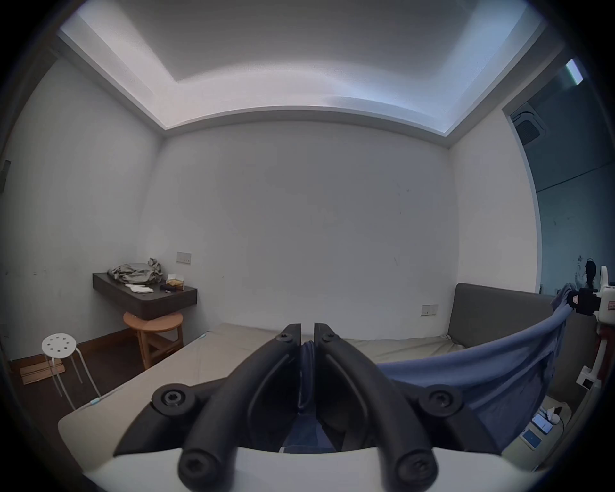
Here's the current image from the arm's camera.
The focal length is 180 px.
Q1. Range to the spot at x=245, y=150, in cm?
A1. 143 cm.

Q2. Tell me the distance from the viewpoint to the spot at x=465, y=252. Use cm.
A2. 121 cm.

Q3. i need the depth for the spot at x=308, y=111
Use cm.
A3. 130 cm.

